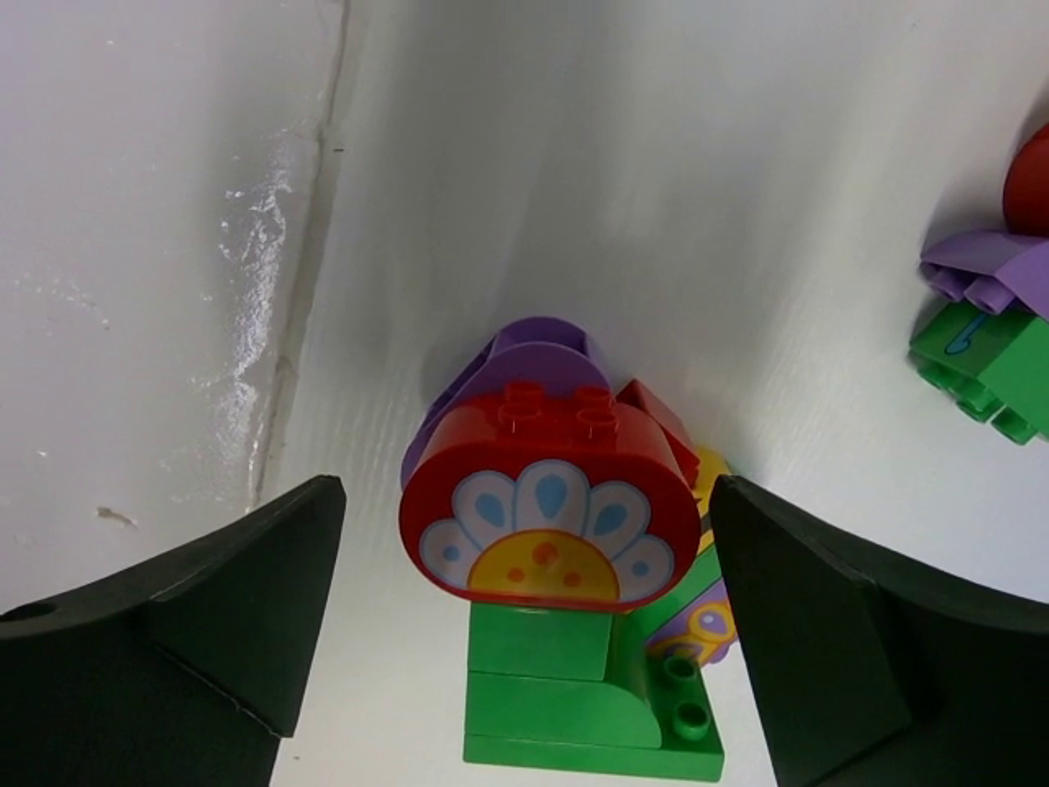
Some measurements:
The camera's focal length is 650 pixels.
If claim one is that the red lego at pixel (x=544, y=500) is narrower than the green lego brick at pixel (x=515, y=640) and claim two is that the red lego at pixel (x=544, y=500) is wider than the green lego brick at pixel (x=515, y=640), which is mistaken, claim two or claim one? Claim one.
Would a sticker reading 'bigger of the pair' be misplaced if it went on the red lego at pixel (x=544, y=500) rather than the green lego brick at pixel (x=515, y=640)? No.
